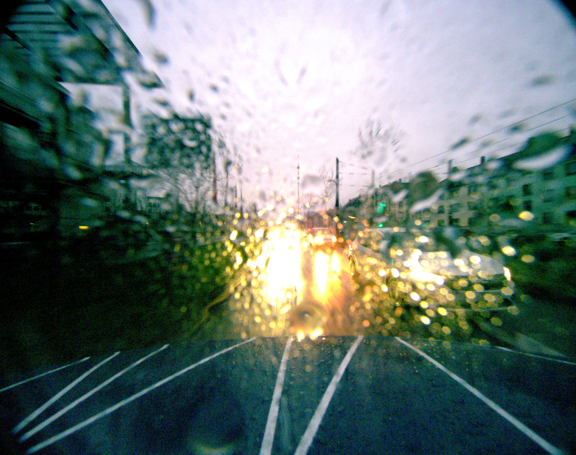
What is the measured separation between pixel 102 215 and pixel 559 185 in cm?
5294

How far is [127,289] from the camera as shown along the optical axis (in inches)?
204

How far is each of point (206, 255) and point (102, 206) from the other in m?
12.2

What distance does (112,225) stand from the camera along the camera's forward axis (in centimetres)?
1559

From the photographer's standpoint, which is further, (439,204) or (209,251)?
(439,204)

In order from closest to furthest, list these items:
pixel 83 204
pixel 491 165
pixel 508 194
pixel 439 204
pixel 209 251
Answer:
pixel 209 251 < pixel 83 204 < pixel 508 194 < pixel 491 165 < pixel 439 204

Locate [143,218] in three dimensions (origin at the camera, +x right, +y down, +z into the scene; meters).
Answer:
(-13.22, -0.80, 19.34)

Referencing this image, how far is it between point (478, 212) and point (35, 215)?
10108 centimetres

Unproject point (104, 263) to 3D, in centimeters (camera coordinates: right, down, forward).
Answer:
(-892, 176, 1025)

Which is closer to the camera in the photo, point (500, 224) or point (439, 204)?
point (500, 224)

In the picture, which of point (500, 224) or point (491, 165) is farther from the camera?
point (491, 165)

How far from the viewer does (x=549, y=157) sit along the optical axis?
29.2 metres

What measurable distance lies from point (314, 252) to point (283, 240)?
273 cm

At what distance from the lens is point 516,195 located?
32532mm

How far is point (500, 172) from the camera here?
3497cm

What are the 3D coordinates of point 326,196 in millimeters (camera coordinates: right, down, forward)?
(5014, -3995, 26693)

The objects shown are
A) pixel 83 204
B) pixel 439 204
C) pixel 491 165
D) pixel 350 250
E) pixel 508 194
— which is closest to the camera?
pixel 350 250

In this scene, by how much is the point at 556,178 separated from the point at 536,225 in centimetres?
676

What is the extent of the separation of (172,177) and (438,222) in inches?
2258

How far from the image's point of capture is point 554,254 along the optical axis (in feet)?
32.6

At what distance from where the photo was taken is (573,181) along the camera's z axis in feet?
85.9

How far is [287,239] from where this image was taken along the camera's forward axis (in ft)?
56.7

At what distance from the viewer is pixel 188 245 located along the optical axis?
581 cm
